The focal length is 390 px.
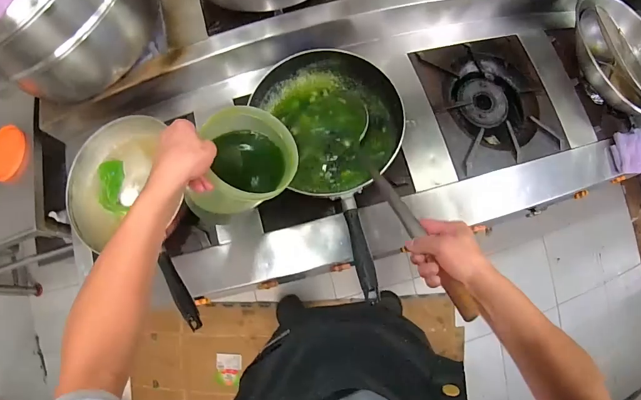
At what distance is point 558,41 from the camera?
78.1 cm

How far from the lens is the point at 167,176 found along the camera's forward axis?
15.36 inches

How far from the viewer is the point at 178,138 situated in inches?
16.40

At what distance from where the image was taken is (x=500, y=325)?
395 mm

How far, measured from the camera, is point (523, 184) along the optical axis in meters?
0.739

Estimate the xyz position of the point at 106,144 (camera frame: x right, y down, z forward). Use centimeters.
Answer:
(-44.8, -12.4, 72.6)

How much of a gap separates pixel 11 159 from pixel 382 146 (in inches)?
33.20

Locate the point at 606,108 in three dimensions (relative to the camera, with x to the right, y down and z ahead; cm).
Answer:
(71.2, -22.8, 73.6)

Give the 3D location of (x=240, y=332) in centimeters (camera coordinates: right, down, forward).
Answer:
(-30.0, 51.4, 141.9)

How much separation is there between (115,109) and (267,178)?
1.625ft

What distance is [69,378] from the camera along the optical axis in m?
0.281

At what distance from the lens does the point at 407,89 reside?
778 millimetres

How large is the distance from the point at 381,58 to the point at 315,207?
35.9 cm

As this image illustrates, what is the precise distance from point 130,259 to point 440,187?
0.578 m

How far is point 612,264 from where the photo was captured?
137.7 centimetres

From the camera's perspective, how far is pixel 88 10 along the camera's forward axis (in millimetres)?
538
